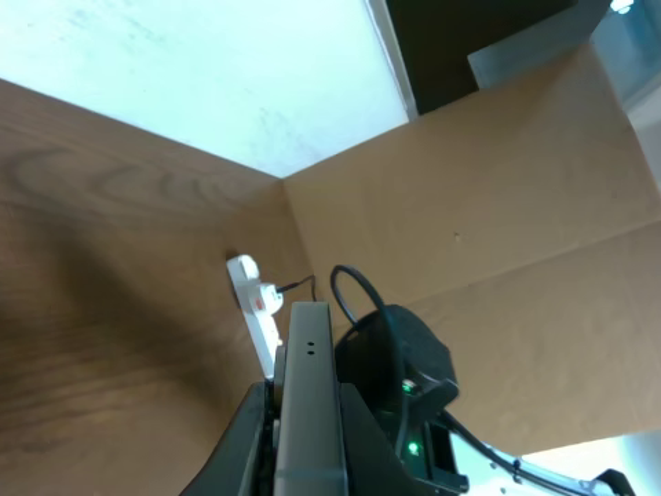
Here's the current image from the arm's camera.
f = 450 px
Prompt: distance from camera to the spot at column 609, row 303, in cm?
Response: 95.7cm

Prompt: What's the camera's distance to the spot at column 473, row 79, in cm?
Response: 104.1cm

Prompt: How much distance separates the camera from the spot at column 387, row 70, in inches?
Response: 29.7in

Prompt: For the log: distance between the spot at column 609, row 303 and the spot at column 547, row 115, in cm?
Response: 42.8cm

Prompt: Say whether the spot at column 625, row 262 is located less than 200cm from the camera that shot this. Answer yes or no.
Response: Yes

